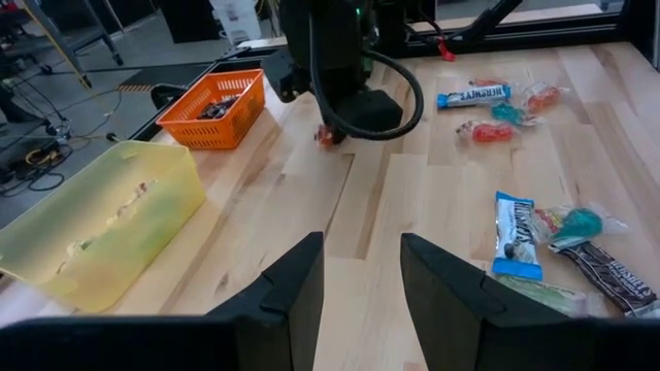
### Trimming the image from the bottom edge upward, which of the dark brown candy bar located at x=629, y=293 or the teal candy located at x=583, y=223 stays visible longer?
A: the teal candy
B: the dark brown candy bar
A

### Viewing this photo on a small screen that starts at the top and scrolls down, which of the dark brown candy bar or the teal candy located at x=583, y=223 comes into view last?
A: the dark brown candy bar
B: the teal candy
A

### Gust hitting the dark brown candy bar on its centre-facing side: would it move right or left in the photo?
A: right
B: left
A

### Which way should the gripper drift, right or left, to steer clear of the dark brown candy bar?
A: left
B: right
A

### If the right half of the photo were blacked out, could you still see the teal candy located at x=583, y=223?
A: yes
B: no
B

